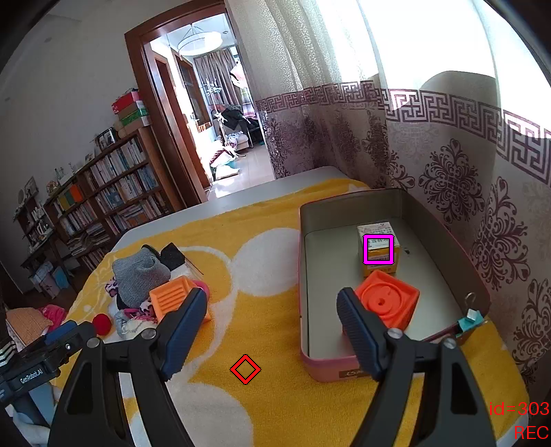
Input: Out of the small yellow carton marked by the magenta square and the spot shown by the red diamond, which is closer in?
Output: the spot shown by the red diamond
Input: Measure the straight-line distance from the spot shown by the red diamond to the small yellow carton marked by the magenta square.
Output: 19.3 centimeters
